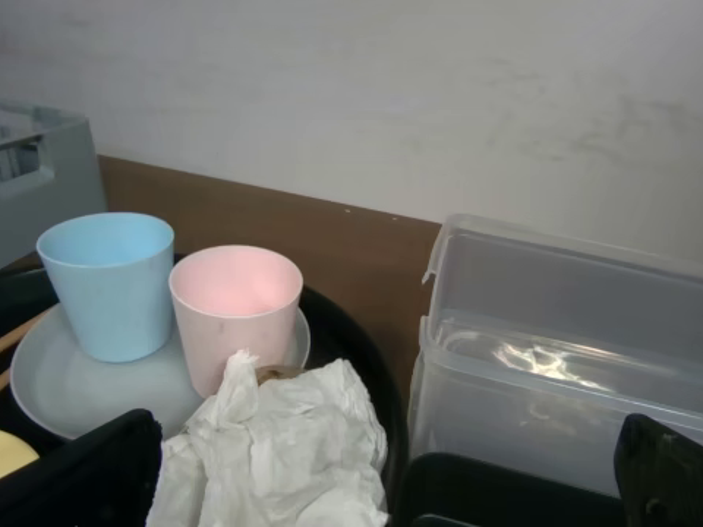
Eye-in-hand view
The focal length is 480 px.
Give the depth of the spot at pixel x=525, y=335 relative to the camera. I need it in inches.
15.9 inches.
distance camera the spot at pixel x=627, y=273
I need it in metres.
0.356 metres.
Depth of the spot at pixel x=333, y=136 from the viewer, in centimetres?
60.6 centimetres.
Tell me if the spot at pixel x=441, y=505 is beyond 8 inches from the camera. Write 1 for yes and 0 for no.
1
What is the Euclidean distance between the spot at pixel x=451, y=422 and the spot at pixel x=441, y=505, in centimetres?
5.2 centimetres.
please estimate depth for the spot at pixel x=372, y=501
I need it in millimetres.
219 millimetres.
